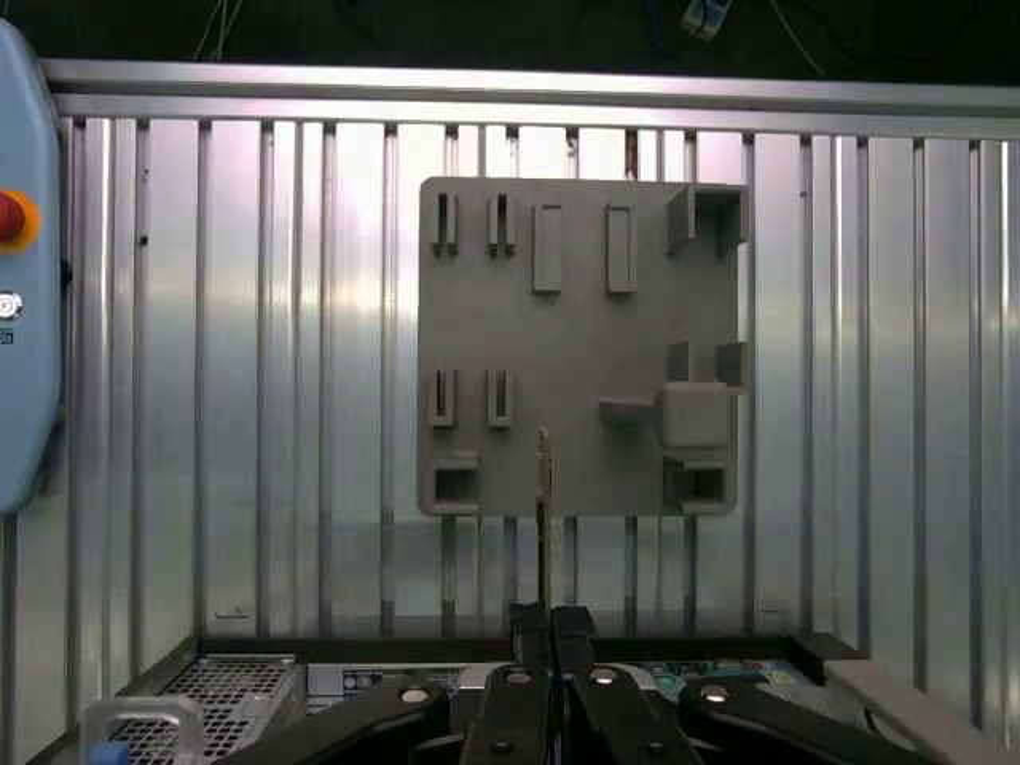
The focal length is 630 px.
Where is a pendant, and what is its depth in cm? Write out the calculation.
Location: (24, 287)
Edges: (31, 50), (31, 494)
Size in the image = 494 - 50 = 444 px
True size ≈ 26.7 cm
Depth = focal length * true size / size in the image = 630 * 26.7 / 444 = 37.9 cm
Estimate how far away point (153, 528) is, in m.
0.401
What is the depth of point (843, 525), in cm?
42.0
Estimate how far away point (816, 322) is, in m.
0.422
